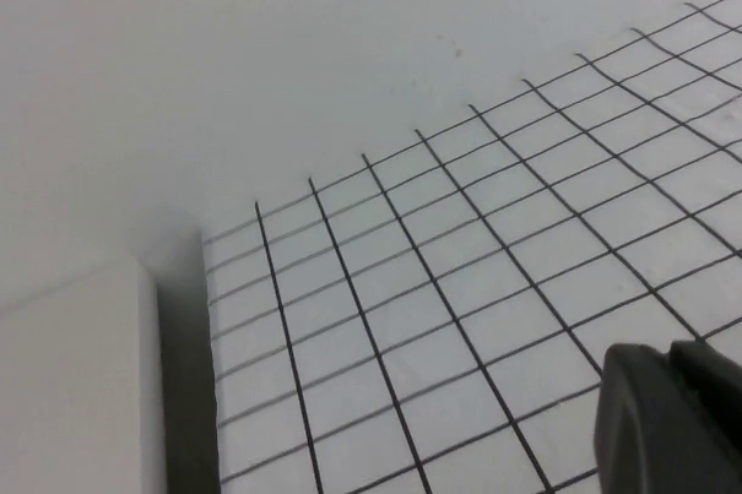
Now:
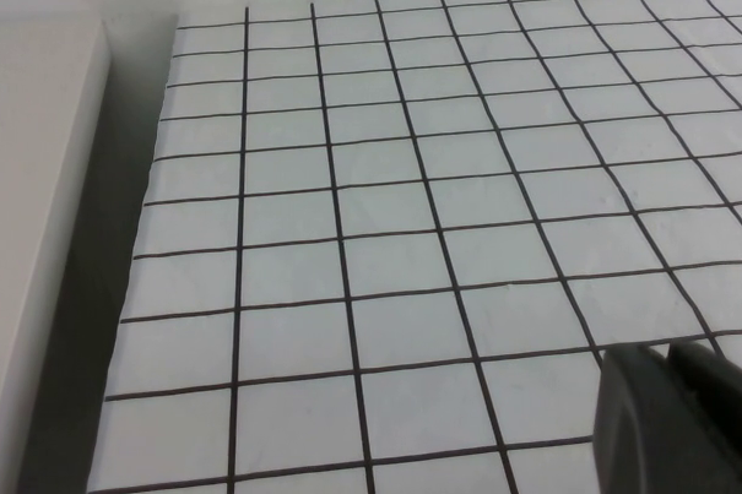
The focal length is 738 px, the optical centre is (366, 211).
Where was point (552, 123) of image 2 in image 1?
[553, 223]
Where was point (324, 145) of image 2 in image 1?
[358, 314]
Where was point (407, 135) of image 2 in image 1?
[427, 280]
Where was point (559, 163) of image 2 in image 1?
[570, 262]
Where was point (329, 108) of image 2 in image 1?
[352, 276]
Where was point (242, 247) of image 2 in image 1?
[312, 440]
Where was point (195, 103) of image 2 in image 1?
[236, 312]
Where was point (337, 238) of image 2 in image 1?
[394, 404]
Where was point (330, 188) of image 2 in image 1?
[374, 355]
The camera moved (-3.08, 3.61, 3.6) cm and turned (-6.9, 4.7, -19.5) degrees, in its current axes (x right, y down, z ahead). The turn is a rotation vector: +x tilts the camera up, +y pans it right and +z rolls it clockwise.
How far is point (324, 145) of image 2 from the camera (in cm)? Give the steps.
Match in image 1: (358, 314)
Lens distortion: small
Corrected for the turn = (358, 314) rotated by (6.9, -4.7, 19.5) degrees = (280, 208)
Parallax in y = 208 − 145 = 63 px
Pixels from centre = 208 − 211 = -3 px
Depth = (focal length × move down − pixels from centre × move ahead) / parallax = (738 × 3.61 − (-3) × 3.6) / 63 = (2664.18 − (-10.8)) / 63 = 2674.98 / 63 = 42.5 cm
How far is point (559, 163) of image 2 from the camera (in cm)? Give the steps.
Match in image 1: (570, 262)
Lens distortion: small
Corrected for the turn = (570, 262) rotated by (6.9, -4.7, 19.5) degrees = (493, 228)
Parallax in x = 493 − 559 = -66 px
Pixels from centre = 493 − 366 = 127 px
Depth = (focal length × move right − pixels from centre × move ahead) / parallax = (738 × (-3.08) − 127 × 3.6) / (-66) = (-2273.04 − 457.2) / (-66) = -2730.24 / (-66) = 41.4 cm
